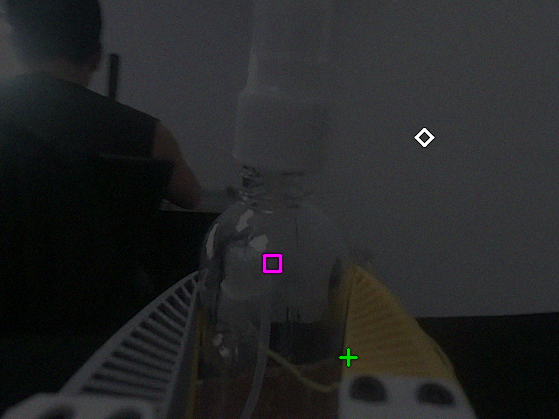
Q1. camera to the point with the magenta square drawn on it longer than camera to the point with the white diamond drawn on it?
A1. No

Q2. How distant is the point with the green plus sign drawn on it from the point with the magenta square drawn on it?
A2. Straight line: 2.9 cm.

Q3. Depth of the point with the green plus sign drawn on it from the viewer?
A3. Approximately 9.4 cm.

